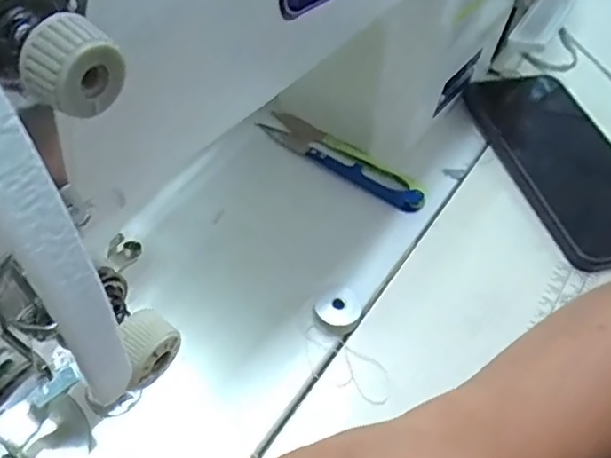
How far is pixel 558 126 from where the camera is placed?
1.403 ft

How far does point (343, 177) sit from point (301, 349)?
0.393 ft

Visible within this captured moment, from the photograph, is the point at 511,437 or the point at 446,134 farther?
the point at 446,134

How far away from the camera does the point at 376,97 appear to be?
0.350m

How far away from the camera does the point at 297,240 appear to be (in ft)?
1.136

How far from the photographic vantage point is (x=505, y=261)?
1.140 feet

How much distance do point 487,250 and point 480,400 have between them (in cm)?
12.7

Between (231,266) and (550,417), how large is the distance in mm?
173

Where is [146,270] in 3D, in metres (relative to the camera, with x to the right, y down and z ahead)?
(-0.084, 0.022, 0.314)

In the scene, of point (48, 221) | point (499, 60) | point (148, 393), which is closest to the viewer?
point (48, 221)

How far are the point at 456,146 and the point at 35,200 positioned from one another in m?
0.351

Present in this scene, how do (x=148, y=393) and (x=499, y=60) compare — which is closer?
(x=148, y=393)

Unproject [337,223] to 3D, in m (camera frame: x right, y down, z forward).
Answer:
(0.019, -0.003, 0.354)

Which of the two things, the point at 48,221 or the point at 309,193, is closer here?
the point at 48,221

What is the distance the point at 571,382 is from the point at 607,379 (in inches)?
0.58

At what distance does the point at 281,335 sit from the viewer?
0.310 m

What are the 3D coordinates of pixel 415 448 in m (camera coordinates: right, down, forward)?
(0.041, 0.083, 0.225)

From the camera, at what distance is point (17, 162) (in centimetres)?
8.1

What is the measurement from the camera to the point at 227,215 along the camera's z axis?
35.1 cm

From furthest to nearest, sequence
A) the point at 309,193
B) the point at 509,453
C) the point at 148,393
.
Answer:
the point at 309,193 → the point at 148,393 → the point at 509,453

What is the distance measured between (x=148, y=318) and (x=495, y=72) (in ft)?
1.284

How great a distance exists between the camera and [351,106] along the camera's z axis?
1.212ft

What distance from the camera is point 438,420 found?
0.237m
